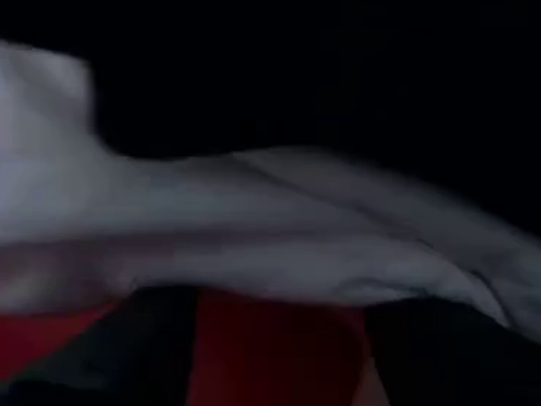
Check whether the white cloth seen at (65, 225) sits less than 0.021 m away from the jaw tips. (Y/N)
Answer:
N
